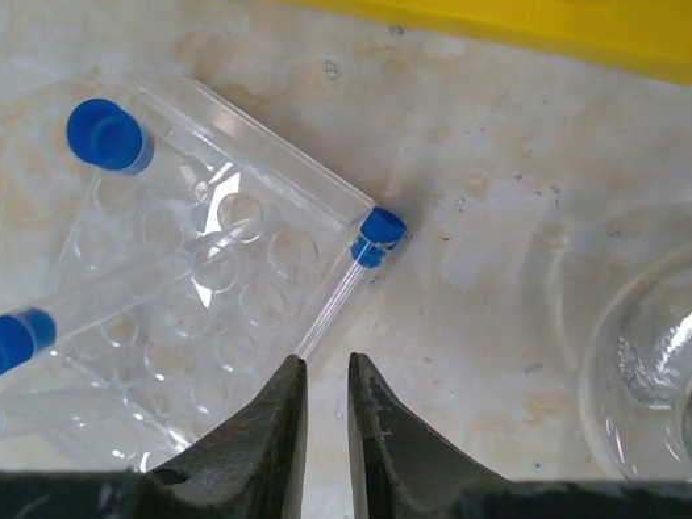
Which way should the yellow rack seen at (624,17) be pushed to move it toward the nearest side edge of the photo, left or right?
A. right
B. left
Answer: A
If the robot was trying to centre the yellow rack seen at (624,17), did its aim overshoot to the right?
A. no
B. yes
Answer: A
